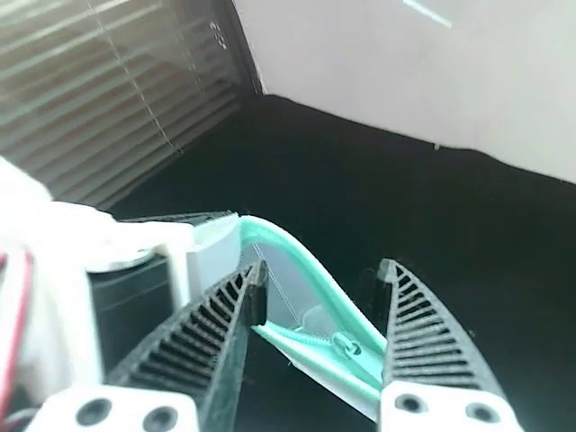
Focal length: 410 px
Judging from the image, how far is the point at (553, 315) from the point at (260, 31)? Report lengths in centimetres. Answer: 48.1 centimetres
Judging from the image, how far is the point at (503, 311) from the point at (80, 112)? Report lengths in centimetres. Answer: 52.8 centimetres
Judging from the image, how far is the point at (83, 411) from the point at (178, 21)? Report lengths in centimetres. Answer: 57.6 centimetres
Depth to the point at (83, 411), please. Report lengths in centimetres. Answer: 7.3 centimetres
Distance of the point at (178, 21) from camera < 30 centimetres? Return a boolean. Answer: false
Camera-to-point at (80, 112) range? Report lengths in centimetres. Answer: 52.0 centimetres
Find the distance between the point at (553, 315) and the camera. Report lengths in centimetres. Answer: 35.9 centimetres
